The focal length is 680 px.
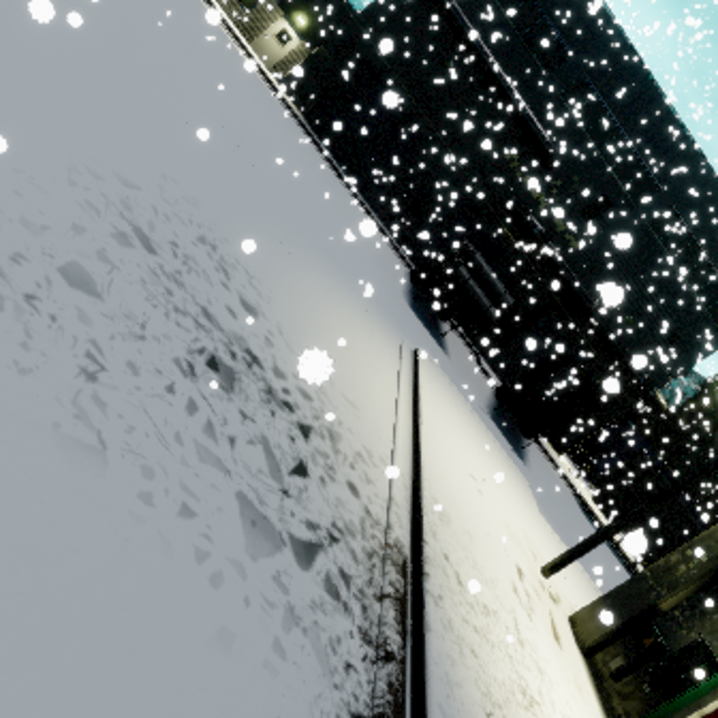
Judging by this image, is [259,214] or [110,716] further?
[259,214]

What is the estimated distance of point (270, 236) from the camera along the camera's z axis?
42.0 feet

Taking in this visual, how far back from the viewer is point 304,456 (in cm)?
749

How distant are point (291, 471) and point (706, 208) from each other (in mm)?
34153

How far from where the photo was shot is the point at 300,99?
34.5 m

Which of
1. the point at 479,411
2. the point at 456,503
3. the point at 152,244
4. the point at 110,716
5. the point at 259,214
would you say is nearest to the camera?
the point at 110,716

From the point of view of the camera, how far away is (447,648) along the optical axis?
6.68 m

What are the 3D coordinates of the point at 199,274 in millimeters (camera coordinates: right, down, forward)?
(-1897, -1028, 8279)

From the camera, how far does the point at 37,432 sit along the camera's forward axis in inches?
165

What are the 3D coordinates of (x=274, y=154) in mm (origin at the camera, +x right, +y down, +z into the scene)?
(-2421, -5948, 19800)

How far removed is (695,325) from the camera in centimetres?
3573

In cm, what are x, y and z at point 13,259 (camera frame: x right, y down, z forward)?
(-253, -74, 514)

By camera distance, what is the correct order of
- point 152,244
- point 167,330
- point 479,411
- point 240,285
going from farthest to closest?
point 479,411 > point 240,285 > point 152,244 > point 167,330

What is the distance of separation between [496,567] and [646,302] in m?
29.1

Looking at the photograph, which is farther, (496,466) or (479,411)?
(479,411)

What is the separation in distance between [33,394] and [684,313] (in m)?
36.9

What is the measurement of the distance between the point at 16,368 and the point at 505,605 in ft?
24.3

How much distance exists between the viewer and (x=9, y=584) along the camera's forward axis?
340 cm

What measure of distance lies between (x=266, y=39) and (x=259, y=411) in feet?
104

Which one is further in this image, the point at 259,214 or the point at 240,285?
the point at 259,214

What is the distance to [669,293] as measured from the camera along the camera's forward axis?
1394 inches

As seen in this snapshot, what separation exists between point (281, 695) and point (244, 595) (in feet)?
2.32

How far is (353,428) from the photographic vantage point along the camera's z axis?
966cm
